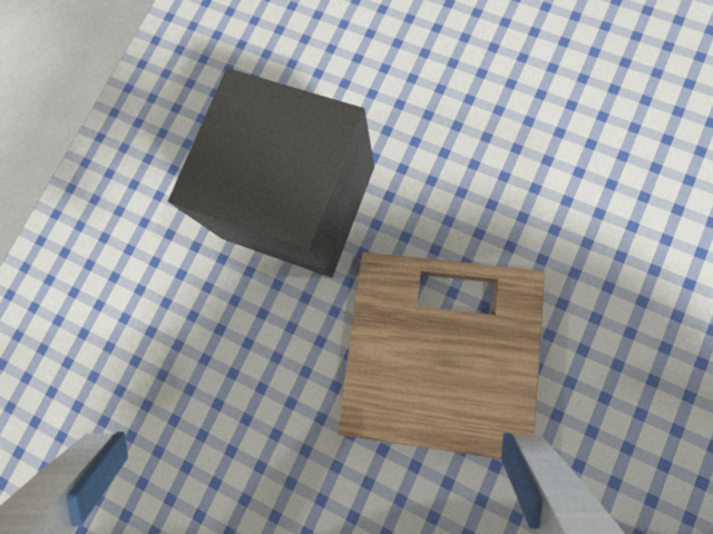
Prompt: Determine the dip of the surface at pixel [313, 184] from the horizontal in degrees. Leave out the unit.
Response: 0

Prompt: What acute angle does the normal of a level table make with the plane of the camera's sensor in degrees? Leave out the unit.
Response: 77

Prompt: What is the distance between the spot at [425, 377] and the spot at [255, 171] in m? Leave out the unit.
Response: 0.096

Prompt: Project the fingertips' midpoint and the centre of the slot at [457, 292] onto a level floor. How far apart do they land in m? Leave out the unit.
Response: 0.060

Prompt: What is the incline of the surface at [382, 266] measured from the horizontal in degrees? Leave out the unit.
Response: 0

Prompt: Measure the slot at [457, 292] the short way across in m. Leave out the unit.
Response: 0.014

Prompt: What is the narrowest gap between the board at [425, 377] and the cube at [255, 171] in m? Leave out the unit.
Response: 0.009

